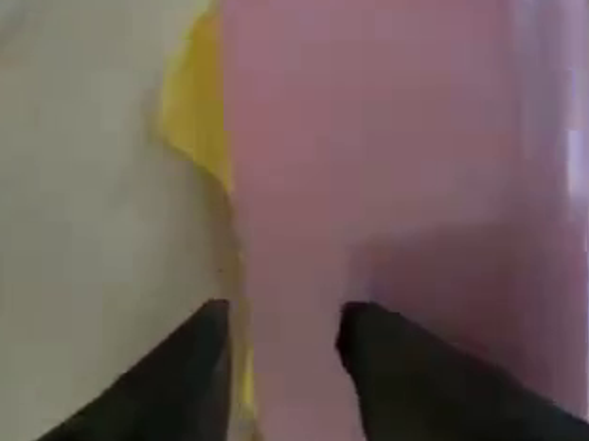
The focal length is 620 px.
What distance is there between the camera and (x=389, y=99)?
0.098 m

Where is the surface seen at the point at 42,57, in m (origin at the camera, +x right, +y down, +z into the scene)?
(-0.053, -0.034, 0.127)

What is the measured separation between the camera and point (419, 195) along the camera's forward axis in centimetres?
9.8

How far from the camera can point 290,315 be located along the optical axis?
121 millimetres

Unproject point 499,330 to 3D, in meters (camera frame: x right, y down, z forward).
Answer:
(0.030, 0.016, 0.094)

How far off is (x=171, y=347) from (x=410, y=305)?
41mm

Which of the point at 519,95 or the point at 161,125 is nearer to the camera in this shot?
the point at 519,95

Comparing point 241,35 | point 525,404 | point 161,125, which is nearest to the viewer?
point 525,404

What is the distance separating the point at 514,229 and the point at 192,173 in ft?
0.265

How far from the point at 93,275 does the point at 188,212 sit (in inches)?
1.07

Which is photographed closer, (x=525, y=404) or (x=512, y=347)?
(x=525, y=404)

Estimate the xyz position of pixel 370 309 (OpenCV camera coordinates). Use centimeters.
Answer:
(1.2, 1.4, 10.1)

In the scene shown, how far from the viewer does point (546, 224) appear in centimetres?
8.8

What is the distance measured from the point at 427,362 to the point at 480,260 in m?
0.020

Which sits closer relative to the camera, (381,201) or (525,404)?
(525,404)

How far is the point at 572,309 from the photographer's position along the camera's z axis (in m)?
0.090

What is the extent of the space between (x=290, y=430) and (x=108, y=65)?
3.48 inches

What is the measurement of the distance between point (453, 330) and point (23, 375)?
0.085 meters

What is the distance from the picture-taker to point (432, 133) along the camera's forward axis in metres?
0.095

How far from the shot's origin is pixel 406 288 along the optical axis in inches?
4.04

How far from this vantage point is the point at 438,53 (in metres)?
0.092

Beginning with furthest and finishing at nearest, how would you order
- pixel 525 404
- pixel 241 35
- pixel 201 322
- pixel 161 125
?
1. pixel 161 125
2. pixel 241 35
3. pixel 201 322
4. pixel 525 404

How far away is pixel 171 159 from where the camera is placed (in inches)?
5.67
